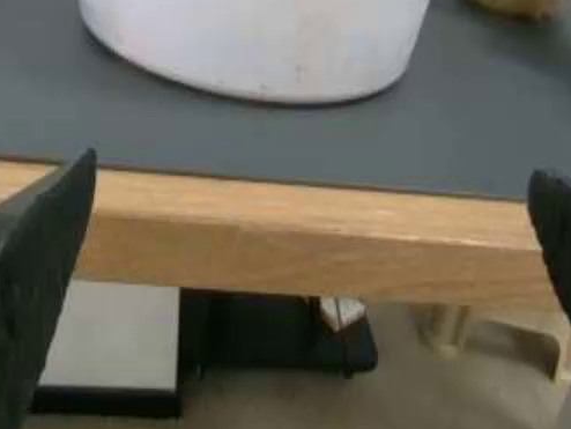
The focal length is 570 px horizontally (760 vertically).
Prompt: How far back from the lens is pixel <32, 234>? Reply in plain English.
Response: Looks like 0.098 m.

Prompt: Pixel <473, 377> is how far from the camera? Reply in plain English.
Response: Maybe 1.359 m.

Prompt: What is the Euclidean distance between pixel <86, 350> and pixel <350, 408>? Reply in plain English.
Response: Close to 0.557 m.

Prompt: Pixel <384, 206> is how far from the camera? Reply in plain English.
Response: Its depth is about 0.242 m.

Prompt: Is the camera closer to pixel <86, 350> than to pixel <429, 382>?
Response: Yes

Prompt: How far back from the lens is pixel <350, 408>? Reply in plain English.
Response: Roughly 1.230 m from the viewpoint.

Prompt: If you measured straight from pixel <491, 130> to pixel <384, 206> with a ruler, what would you get? Reply in plain English.
Response: About 0.100 m apart.

Prompt: What distance separates pixel <491, 130> from the camera? Reply in plain English.
Response: Its depth is about 0.308 m.

